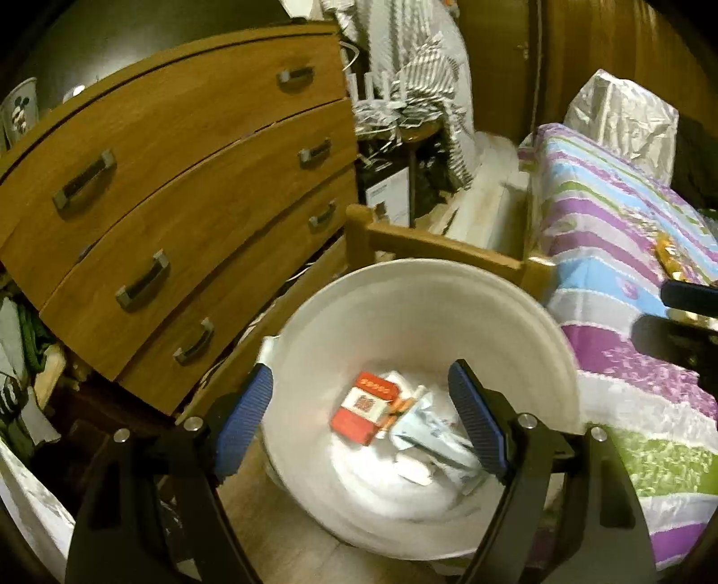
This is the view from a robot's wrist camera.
Q: Distance, the surface at column 490, row 365 to the white bin at column 516, row 310? Measure in inches. Just the number.
A: 3.2
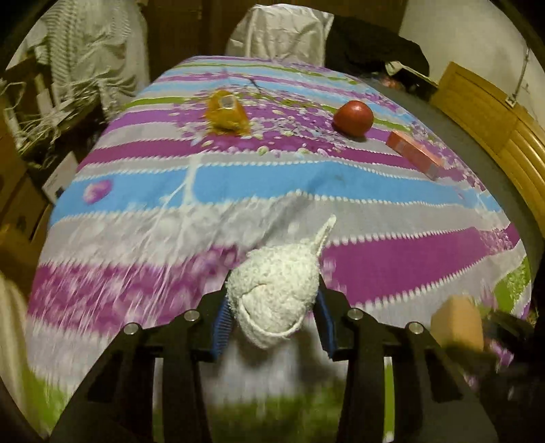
Q: Distance, the striped tablecloth at column 375, row 204 to the orange-red carton at column 414, row 153? Measure in inches. Just the number.
A: 9.2
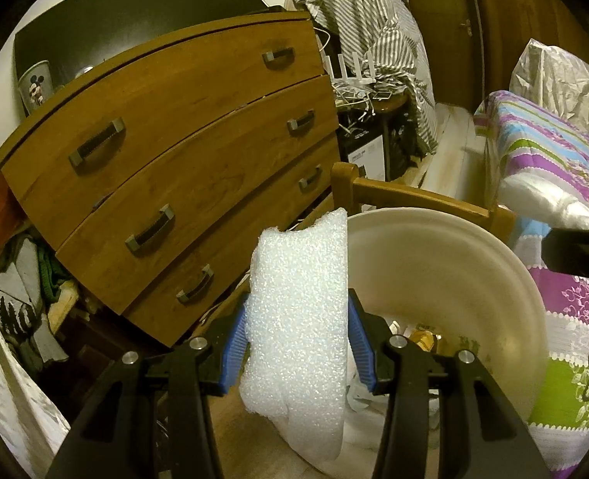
Q: Distance, the round cream bin at column 471, row 263 to the surface at column 356, row 74? Measure in inches. Just the number.
A: 41.9
